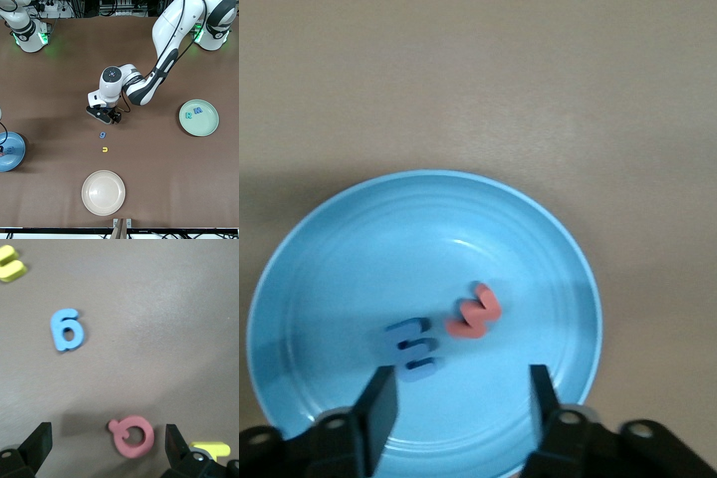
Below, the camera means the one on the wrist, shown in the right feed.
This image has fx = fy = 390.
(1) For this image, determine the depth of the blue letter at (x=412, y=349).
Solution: About 231 millimeters
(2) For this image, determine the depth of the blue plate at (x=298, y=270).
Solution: About 210 millimeters
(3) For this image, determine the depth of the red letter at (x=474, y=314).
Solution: About 232 millimeters
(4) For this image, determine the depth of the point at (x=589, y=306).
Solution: About 228 millimeters
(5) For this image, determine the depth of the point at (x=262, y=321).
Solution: About 206 millimeters
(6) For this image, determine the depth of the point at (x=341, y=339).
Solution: About 228 millimeters
